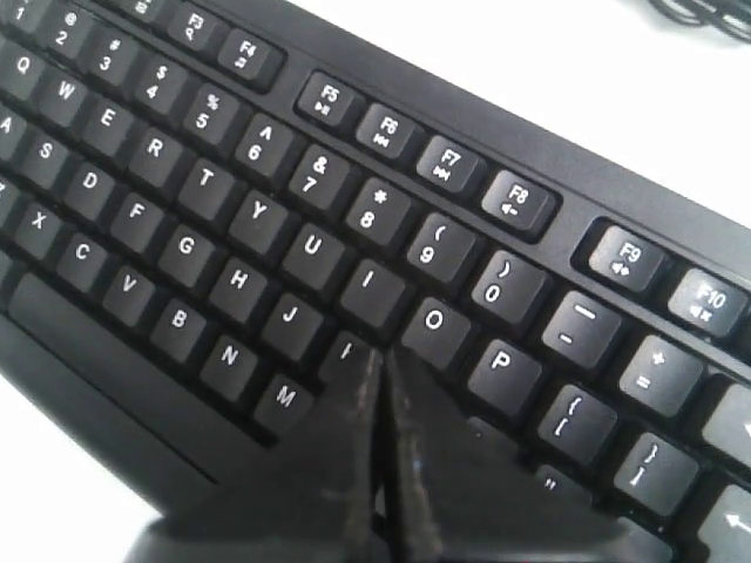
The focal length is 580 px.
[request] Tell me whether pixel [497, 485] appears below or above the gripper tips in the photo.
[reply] below
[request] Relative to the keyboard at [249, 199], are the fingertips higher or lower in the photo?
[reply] lower
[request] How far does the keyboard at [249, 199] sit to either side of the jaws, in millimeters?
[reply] 36mm to the left
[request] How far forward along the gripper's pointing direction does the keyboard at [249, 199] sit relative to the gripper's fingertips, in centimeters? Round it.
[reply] 6cm
